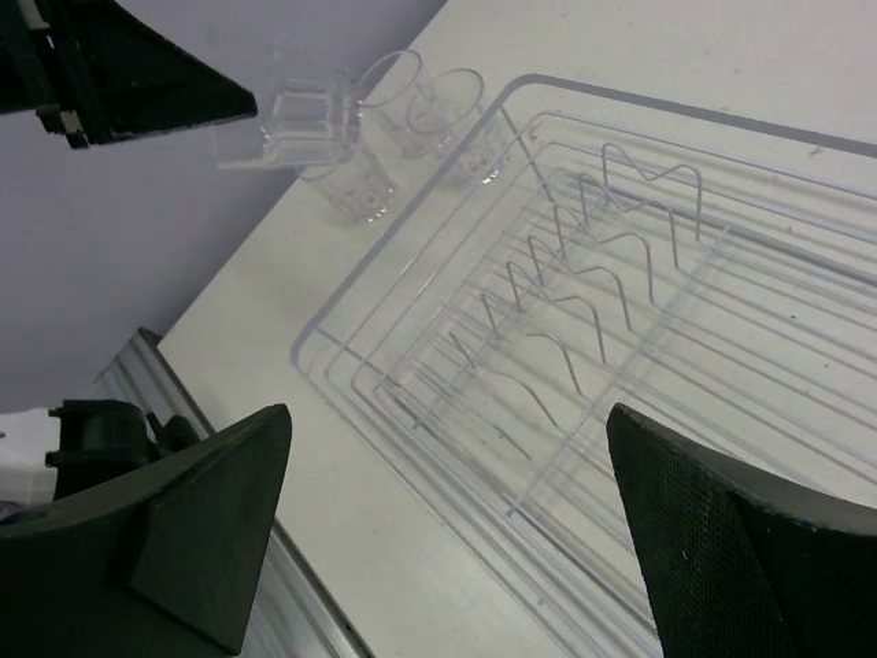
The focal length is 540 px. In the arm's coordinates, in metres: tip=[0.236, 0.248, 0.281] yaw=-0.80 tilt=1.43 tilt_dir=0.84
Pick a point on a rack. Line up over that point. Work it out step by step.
Rack: at (683, 281)
Where the gripper would land: (629, 549)
Error right in the image: about 0.073 m
Error up in the image: about 0.190 m
Image right, in the arm's axes = (cos(yaw), sin(yaw)) = (cos(-0.80), sin(-0.80)) = (0.697, -0.717)
Image up, in the arm's axes = (-sin(yaw), cos(yaw)) = (0.717, 0.697)
Move = error right * image right + error up * image up = 0.073 * (0.697, -0.717) + 0.190 * (0.717, 0.697) = (0.187, 0.080) m
Target = tip + move = (0.236, 0.248) + (0.187, 0.080) = (0.423, 0.328) m
Distance to move = sqrt(0.187^2 + 0.080^2) = 0.203 m
Lined up already (within 0.02 m)? 0.203 >= 0.02, so no
